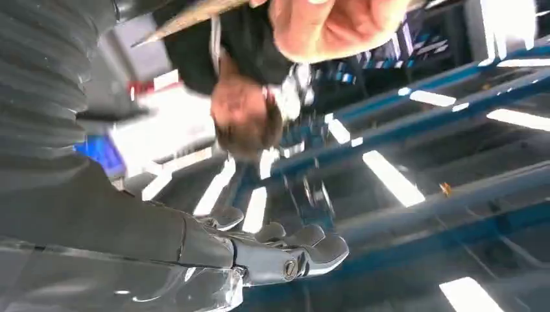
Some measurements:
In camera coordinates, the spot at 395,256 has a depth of 2.12 m.
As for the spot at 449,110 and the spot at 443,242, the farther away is the spot at 449,110.
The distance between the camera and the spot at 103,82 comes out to 1.19 m.
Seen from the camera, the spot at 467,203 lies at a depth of 2.23 m.
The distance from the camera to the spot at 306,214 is 2.25 m.
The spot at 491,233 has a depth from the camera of 2.04 m.
